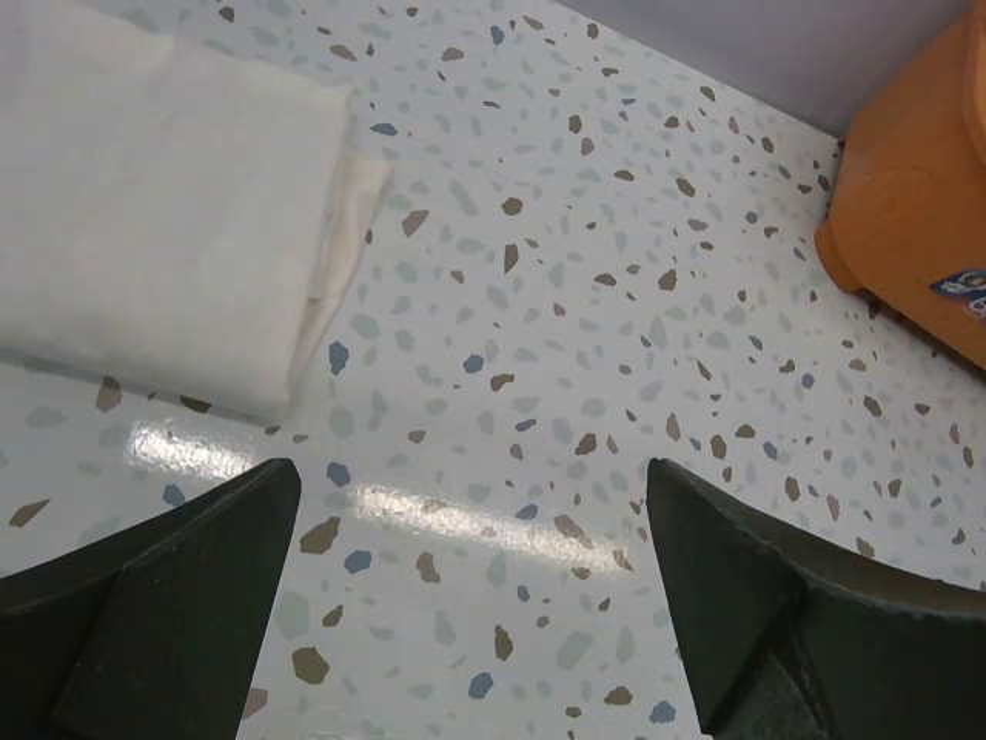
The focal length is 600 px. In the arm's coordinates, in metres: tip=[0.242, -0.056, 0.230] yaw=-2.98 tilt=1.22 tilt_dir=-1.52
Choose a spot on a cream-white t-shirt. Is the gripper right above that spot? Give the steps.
Cream-white t-shirt: at (139, 201)
Going straight down, the gripper lands at: (365, 546)
Gap right in the image ≈ -0.142 m
Gap up in the image ≈ 0.175 m
Image right, in the arm's axes = (cos(yaw), sin(yaw)) = (cos(-2.98), sin(-2.98)) = (-0.987, -0.161)
Image up, in the arm's axes = (-sin(yaw), cos(yaw)) = (0.161, -0.987)
Move = gap right × image right + gap up × image up = -0.142 × (-0.987, -0.161) + 0.175 × (0.161, -0.987) = (0.168, -0.150) m
Goal = tip + move = (0.242, -0.056) + (0.168, -0.150) = (0.410, -0.206) m
Distance to move = √(0.168² + (-0.150)²) = 0.225 m
Lined up (within 0.02 m)? 0.225 ≥ 0.02, so no
